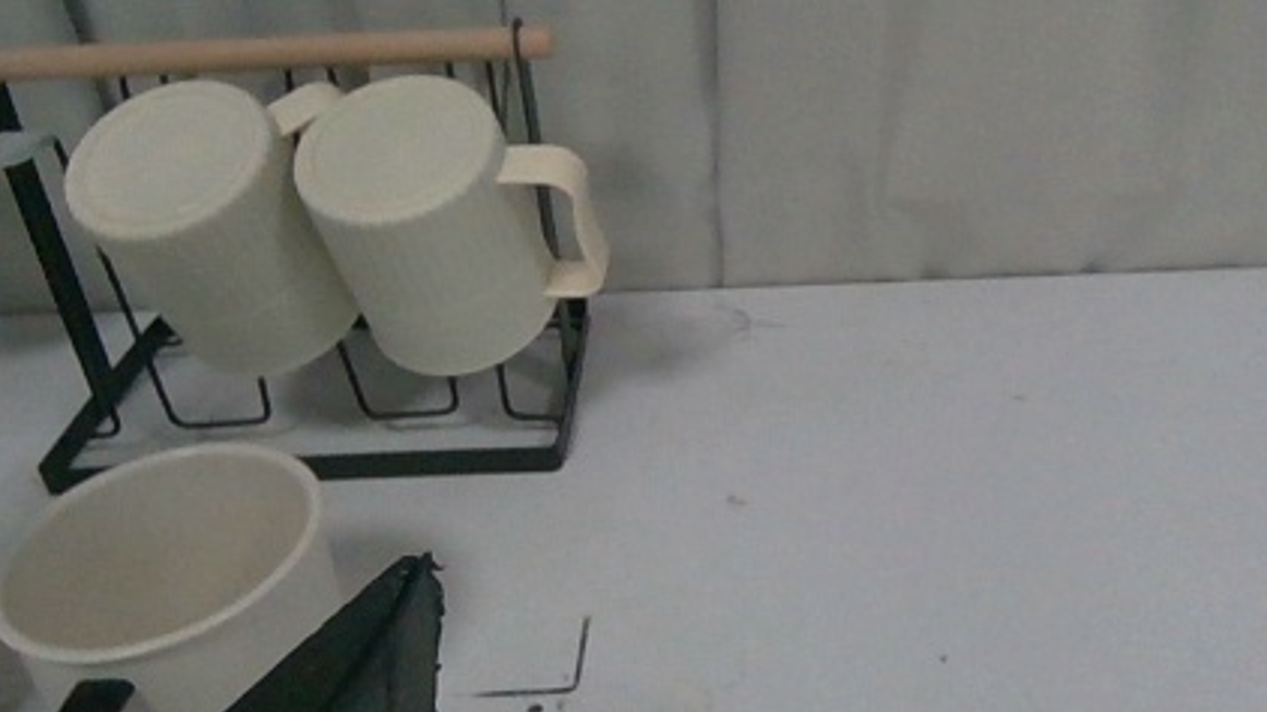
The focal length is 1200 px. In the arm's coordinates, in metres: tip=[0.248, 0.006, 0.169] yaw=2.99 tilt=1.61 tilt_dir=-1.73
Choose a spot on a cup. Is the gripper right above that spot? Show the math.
Cup: at (175, 572)
Spot straight below the gripper: below the picture
Gap right in the picture ≈ -0.223 m
Gap up in the picture ≈ 0.240 m
Picture right, in the arm's axes = (cos(yaw), sin(yaw)) = (cos(2.99), sin(2.99)) = (-0.989, 0.151)
Picture up, in the arm's axes = (-sin(yaw), cos(yaw)) = (-0.151, -0.989)
Move = gap right × picture right + gap up × picture up = -0.223 × (-0.989, 0.151) + 0.240 × (-0.151, -0.989) = (0.184, -0.271) m
Goal = tip + move = (0.248, 0.006) + (0.184, -0.271) = (0.432, -0.265) m
Distance to move = √(0.184² + (-0.271)²) = 0.328 m
Lined up (within 0.02 m)? 0.328 ≥ 0.02, so no
